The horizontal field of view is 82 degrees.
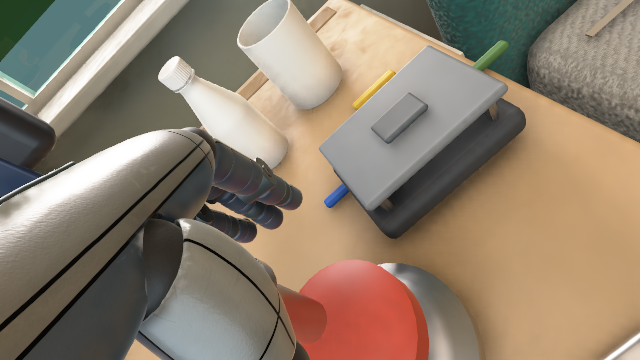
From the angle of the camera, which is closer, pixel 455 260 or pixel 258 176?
pixel 258 176

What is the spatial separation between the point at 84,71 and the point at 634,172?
111.9 cm

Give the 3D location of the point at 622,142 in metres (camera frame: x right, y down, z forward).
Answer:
(0.209, -0.026, 0.256)

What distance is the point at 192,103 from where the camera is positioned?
377 millimetres

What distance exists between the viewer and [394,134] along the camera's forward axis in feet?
0.917

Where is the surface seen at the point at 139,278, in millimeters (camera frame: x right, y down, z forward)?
(-34, 18, 69)

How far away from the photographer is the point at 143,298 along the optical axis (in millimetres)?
70

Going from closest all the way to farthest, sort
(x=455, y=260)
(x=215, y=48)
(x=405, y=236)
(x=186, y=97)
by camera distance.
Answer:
(x=455, y=260) < (x=405, y=236) < (x=186, y=97) < (x=215, y=48)

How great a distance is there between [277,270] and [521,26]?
552 millimetres

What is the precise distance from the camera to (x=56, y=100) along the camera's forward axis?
38.42 inches

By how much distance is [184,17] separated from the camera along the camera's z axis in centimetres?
98.7

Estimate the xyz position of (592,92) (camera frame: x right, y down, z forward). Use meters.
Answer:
(0.406, -0.130, 0.550)

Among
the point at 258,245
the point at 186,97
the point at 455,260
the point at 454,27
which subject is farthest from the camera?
the point at 454,27

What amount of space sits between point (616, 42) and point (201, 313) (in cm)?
67.7

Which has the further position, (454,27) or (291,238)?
(454,27)

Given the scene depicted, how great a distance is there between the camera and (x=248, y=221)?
0.693 feet

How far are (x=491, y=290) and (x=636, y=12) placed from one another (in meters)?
0.542

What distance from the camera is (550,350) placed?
22.3 cm

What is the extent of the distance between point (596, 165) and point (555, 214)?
0.045 m

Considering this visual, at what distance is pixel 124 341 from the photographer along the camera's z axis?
0.208ft

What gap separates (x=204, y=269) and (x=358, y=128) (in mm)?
246

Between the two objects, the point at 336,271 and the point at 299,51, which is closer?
the point at 336,271

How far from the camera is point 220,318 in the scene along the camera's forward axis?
7.9 cm
